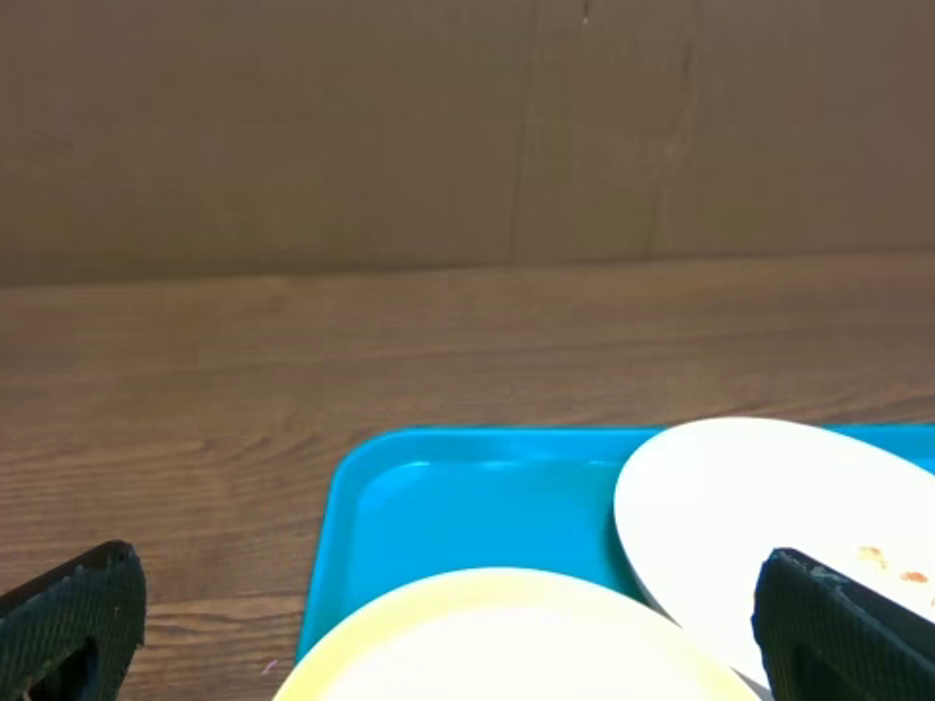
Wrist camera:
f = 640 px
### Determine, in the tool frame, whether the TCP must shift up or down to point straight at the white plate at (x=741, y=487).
down

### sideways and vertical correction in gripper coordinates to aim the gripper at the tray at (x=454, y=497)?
0.2 centimeters to the right, then 14.8 centimeters down

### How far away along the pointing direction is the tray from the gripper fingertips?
roughly 20.1 centimeters

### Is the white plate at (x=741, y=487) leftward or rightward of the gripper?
right

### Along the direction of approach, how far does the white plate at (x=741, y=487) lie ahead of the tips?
roughly 20.3 centimeters

